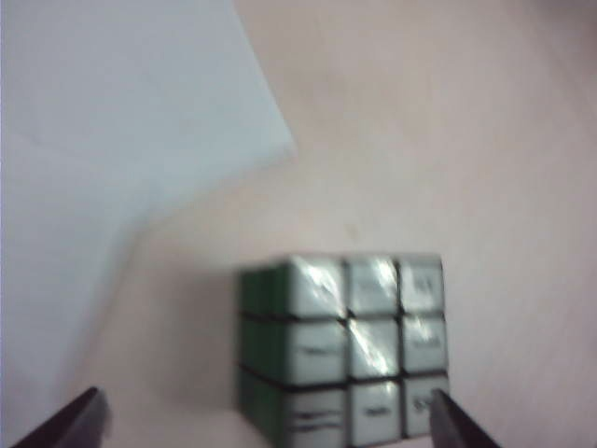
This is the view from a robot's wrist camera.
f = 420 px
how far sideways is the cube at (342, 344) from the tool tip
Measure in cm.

2.0cm to the right.

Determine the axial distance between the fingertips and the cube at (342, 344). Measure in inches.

1.1in.

